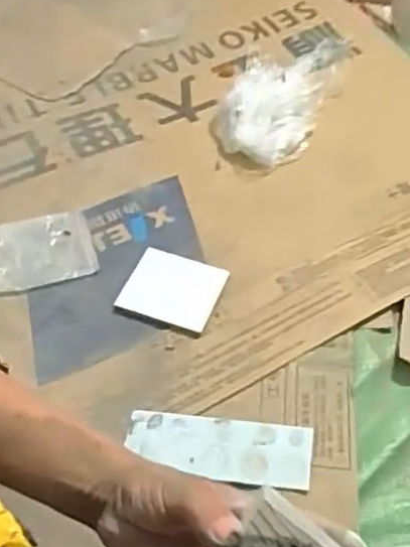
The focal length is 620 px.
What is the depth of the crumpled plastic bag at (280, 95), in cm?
98.5
